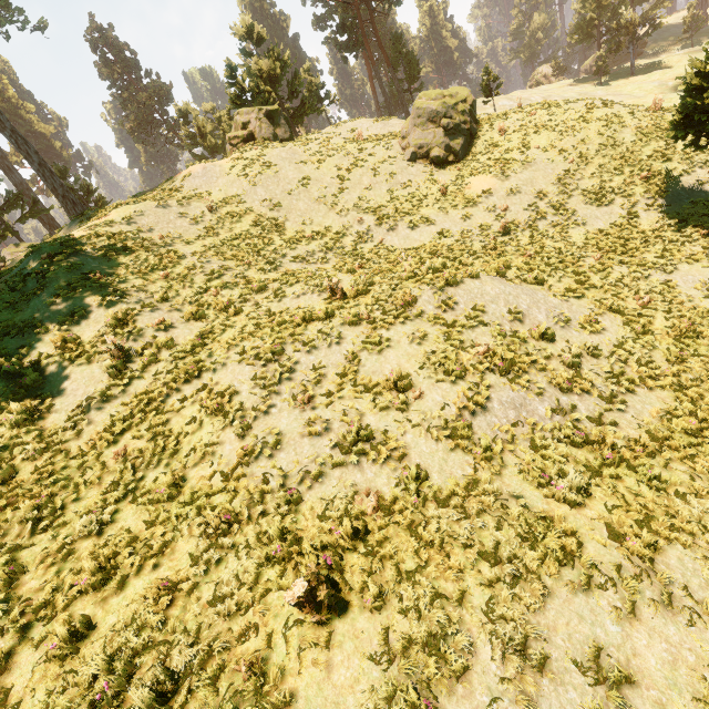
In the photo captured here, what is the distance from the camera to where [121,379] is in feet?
31.7

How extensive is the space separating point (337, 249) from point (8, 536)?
14353 mm

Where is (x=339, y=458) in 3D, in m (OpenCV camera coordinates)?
(-0.30, 2.10, 7.19)

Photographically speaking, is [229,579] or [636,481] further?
[636,481]

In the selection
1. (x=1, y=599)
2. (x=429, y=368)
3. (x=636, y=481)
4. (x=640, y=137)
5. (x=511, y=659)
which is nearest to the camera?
(x=511, y=659)

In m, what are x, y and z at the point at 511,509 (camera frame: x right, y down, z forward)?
(2.72, 2.68, 6.14)

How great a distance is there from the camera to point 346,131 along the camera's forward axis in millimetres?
24938

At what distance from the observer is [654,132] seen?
18.6m

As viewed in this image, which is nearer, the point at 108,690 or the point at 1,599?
the point at 108,690

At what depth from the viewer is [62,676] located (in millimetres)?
4742

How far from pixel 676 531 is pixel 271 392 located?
27.2ft

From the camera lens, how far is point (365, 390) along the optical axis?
8836 millimetres

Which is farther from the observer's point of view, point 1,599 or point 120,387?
point 120,387

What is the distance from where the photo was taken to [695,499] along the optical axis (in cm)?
646

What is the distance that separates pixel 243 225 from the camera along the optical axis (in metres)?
17.9

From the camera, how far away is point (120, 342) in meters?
9.98

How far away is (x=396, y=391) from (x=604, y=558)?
4893 mm

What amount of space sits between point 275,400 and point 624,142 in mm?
22567

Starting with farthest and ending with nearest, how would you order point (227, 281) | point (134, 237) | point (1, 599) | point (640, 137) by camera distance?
1. point (640, 137)
2. point (134, 237)
3. point (227, 281)
4. point (1, 599)

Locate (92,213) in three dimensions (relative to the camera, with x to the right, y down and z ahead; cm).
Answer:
(-1527, -823, 2066)

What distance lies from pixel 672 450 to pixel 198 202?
21.2 metres

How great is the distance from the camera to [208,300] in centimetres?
1291

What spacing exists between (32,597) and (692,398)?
14.2 metres
